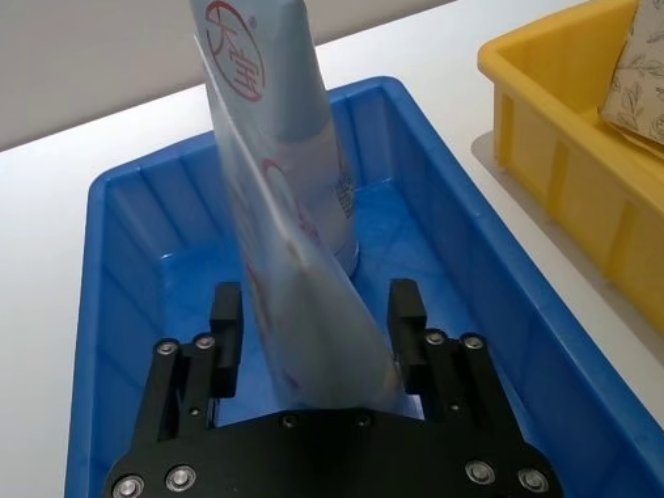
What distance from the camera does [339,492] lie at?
10.3 cm

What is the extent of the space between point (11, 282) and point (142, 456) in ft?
0.92

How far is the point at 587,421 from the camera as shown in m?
0.17

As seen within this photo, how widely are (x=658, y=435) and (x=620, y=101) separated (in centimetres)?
21.6

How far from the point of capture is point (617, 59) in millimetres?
313

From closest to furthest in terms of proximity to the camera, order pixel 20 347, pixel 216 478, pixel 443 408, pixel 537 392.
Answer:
pixel 216 478 < pixel 443 408 < pixel 537 392 < pixel 20 347

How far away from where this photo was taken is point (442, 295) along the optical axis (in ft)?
0.88

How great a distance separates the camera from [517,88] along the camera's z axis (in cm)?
26.0

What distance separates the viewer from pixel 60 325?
30.3cm

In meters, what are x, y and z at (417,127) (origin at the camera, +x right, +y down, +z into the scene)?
(0.042, -0.060, 0.258)

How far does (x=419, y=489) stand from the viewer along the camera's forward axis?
104 millimetres

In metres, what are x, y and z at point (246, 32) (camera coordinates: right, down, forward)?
(-0.029, -0.073, 0.171)

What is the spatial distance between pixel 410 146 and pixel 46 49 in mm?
291

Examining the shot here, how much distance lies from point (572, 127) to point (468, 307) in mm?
95

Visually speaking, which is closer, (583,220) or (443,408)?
(443,408)

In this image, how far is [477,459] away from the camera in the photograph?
0.365ft

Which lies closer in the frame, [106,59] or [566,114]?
[566,114]

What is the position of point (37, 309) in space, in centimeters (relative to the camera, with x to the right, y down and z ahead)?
(-18.6, 3.8, 31.1)

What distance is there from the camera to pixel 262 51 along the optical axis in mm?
169

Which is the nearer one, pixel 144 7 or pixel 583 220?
pixel 583 220

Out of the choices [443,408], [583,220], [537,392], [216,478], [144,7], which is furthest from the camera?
[144,7]

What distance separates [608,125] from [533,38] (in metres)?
0.08

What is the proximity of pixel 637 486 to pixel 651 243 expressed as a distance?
0.10 meters
